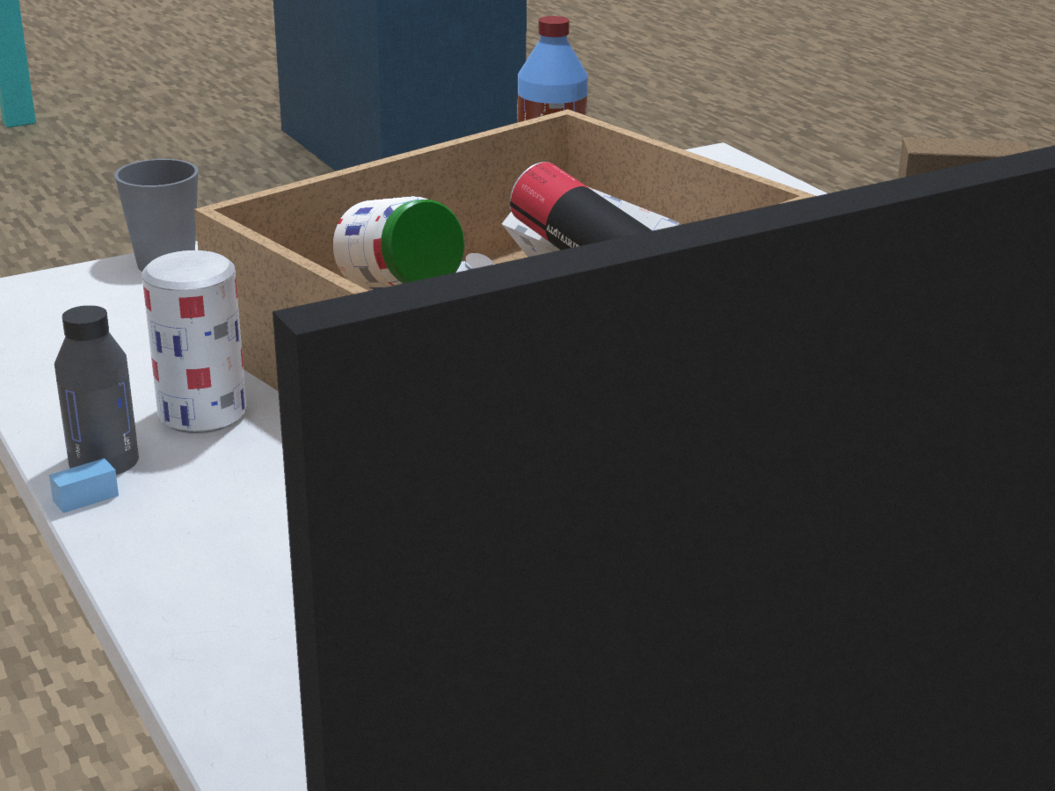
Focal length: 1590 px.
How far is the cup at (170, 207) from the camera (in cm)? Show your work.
Actual size ≈ 6.3 cm
Edge pixels: (126, 219), (196, 201)
Apparent size = √((196 − 126)² + (219 − 201)²) = 72 px
Distance = focal length × actual size / apparent size = 1590 × 6.3 / 72 = 139.1 cm
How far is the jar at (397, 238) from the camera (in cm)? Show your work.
Actual size ≈ 10.7 cm
Edge pixels: (334, 252), (461, 226)
Apparent size = √((461 − 334)² + (252 − 226)²) = 130 px
Distance = focal length × actual size / apparent size = 1590 × 10.7 / 130 = 130.9 cm
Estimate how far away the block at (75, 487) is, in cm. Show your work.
Actual size ≈ 4.3 cm
Edge pixels: (52, 495), (115, 476)
Apparent size = √((115 − 52)² + (495 − 476)²) = 66 px
Distance = focal length × actual size / apparent size = 1590 × 4.3 / 66 = 103.6 cm
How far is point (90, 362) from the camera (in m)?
1.079
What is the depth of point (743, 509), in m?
0.632
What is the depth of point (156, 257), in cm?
142.0
